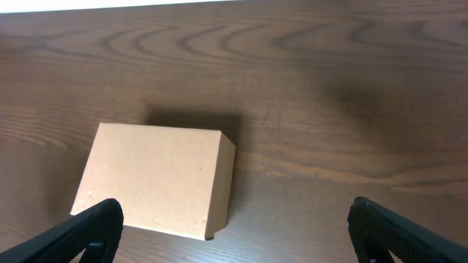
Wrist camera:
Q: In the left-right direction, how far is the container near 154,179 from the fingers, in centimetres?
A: Something like 10.2 centimetres to the left.
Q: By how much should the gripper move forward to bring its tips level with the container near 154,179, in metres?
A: Looks like 0.183 metres.
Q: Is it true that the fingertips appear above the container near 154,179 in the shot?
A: No.
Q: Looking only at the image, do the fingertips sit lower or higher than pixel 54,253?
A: The fingertips are higher in the image.
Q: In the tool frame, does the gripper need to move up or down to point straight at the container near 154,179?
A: Go down.
